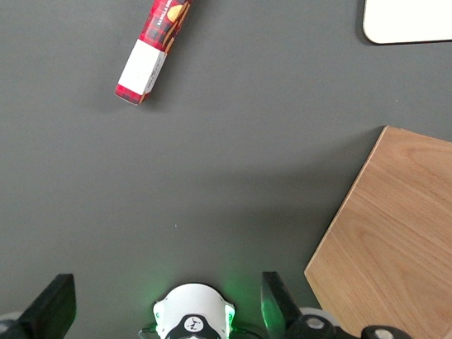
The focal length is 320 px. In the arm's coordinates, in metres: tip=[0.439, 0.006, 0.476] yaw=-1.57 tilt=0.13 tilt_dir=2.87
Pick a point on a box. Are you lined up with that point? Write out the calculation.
Box: pixel (172, 4)
Spot straight below the gripper: (190, 127)
Gap right in the image ≈ -0.021 m
Gap up in the image ≈ 0.196 m
Image right, in the arm's axes = (cos(yaw), sin(yaw)) = (cos(-1.57), sin(-1.57)) = (0.001, -1.000)
Image up, in the arm's axes = (-sin(yaw), cos(yaw)) = (1.000, 0.001)
Move = gap right × image right + gap up × image up = -0.021 × (0.001, -1.000) + 0.196 × (1.000, 0.001) = (0.196, 0.021) m
Target = tip + move = (0.439, 0.006) + (0.196, 0.021) = (0.635, 0.027) m
Length of the move = √(0.196² + 0.021²) = 0.197 m
Lined up (within 0.02 m)? 0.197 ≥ 0.02, so no
